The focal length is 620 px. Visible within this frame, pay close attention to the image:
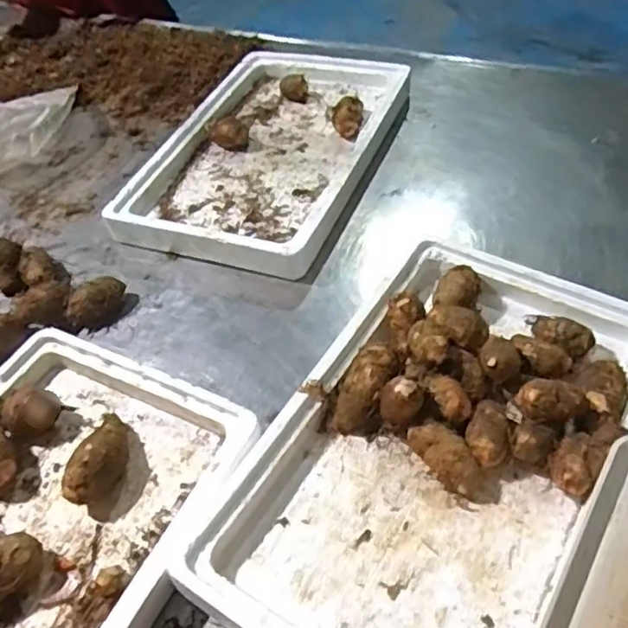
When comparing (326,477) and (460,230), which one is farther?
(460,230)

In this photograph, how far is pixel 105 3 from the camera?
146.1 cm

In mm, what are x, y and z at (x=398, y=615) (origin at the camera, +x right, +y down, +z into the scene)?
(67, 239, 488)

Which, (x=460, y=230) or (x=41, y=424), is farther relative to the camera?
(x=460, y=230)

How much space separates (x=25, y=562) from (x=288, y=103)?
793 mm

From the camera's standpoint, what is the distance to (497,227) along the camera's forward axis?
0.808 metres

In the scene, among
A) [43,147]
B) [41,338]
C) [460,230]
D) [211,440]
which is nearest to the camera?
[211,440]

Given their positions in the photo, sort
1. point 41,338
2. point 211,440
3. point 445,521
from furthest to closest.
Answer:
point 41,338 > point 211,440 > point 445,521

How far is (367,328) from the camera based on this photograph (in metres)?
0.654

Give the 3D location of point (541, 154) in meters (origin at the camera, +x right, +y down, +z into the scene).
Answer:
(0.338, -0.236, 0.914)

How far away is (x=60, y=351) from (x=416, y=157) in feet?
1.893

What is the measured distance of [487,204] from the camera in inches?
33.00

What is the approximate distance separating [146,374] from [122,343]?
103 millimetres

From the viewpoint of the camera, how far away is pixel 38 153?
40.98 inches

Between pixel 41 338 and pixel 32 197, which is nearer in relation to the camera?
pixel 41 338

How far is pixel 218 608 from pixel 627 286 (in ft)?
1.868

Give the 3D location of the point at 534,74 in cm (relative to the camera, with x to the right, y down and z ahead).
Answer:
(38.0, -41.3, 106.6)

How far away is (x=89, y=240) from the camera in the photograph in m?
0.879

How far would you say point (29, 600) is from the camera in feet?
1.728

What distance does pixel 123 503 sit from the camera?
0.581 metres

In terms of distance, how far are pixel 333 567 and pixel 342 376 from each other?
7.03 inches

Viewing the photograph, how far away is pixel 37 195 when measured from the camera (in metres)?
0.975

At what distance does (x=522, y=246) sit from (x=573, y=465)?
1.112ft
